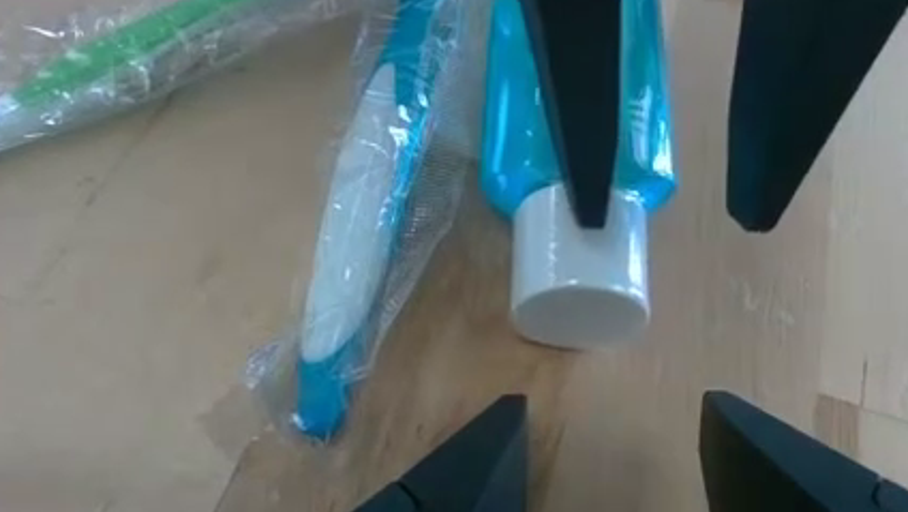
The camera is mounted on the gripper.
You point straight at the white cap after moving 0.007 m to the left and 0.023 m up.
